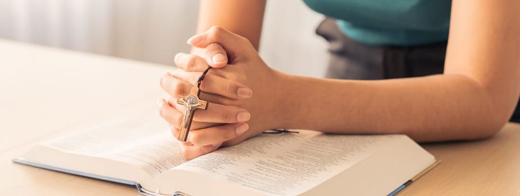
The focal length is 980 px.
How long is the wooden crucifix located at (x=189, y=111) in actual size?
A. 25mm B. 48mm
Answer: B. 48mm
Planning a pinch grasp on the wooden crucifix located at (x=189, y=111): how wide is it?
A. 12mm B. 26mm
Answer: B. 26mm
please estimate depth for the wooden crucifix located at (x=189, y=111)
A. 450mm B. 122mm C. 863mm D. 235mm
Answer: C. 863mm
